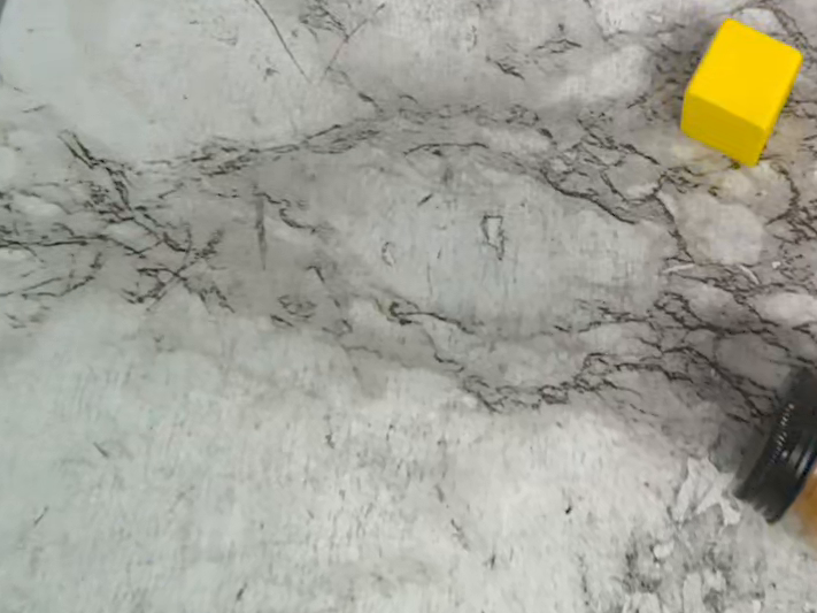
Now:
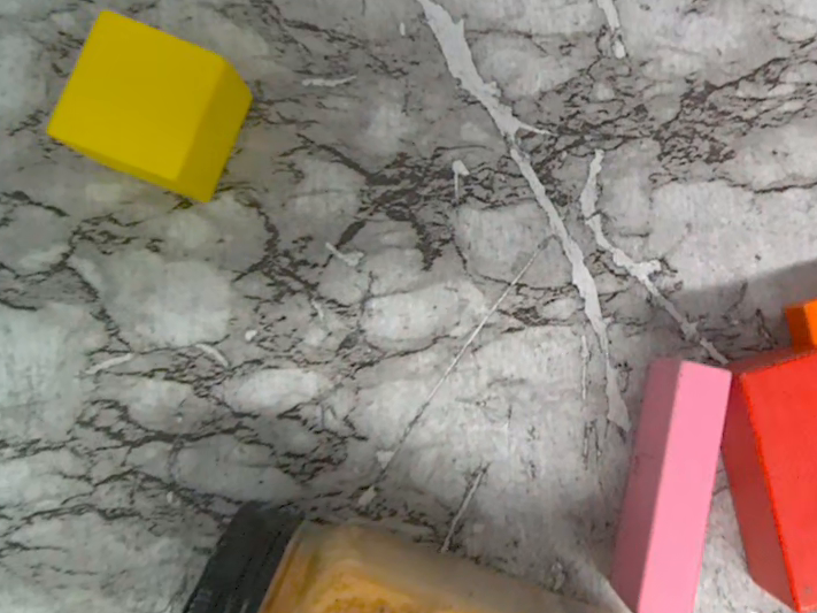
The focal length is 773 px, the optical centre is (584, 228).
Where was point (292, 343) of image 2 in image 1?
[806, 275]
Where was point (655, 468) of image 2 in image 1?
out of view
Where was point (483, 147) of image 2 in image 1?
out of view
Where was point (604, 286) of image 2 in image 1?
out of view
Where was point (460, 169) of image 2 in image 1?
out of view
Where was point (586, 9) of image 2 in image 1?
out of view
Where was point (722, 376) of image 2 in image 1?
out of view
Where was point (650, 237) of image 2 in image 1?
out of view
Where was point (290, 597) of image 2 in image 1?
out of view
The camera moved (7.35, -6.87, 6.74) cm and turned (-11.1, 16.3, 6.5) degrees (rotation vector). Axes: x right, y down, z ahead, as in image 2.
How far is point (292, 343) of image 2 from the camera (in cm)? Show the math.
In image 1: (806, 275)
Lens distortion: small
Corrected for the turn = (806, 275) rotated by (11.1, -16.3, -6.5) degrees = (576, 113)
Disparity in x = 576 - 292 = 284 px
Pixels from centre = 576 - 584 = -8 px
Depth = (focal length * move right - pixels from centre * move ahead) / disparity = (773 * 7.35 - (-8) * 6.74) / 284 = (5681.55 - (-53.92)) / 284 = 5735.47 / 284 = 20.2 cm
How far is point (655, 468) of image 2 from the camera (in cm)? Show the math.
In image 1: out of view, so can't triangulate
Depth: about 19.5 cm
